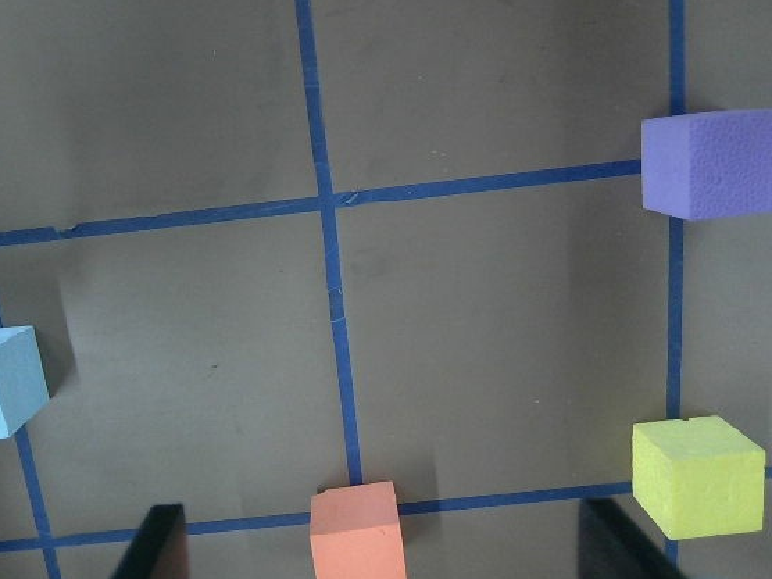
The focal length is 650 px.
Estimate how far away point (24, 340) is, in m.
0.45
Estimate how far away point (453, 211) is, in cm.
44.1
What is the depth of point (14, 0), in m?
0.41
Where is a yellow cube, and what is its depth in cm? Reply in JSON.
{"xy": [699, 471], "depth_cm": 41.6}
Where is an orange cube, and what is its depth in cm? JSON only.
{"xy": [353, 529], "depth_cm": 43.0}
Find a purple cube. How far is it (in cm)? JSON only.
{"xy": [706, 158], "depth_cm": 37.0}
